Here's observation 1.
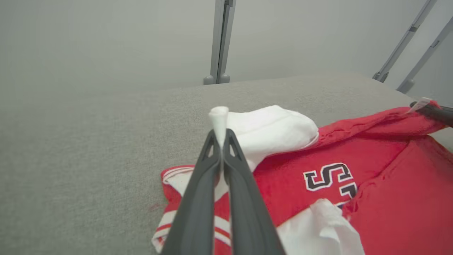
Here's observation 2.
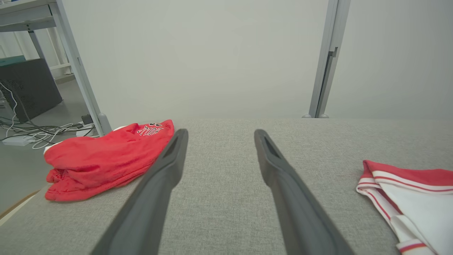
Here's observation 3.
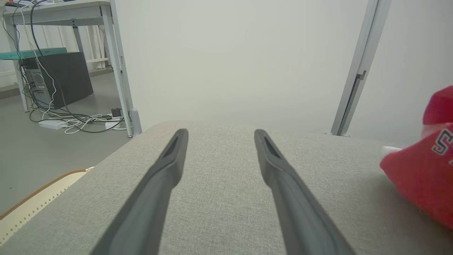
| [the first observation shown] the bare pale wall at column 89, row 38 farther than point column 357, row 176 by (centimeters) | 24 |
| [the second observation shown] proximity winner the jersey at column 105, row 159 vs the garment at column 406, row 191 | garment |
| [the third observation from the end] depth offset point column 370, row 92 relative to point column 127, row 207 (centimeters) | 28 |
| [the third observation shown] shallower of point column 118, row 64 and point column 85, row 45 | point column 118, row 64 |
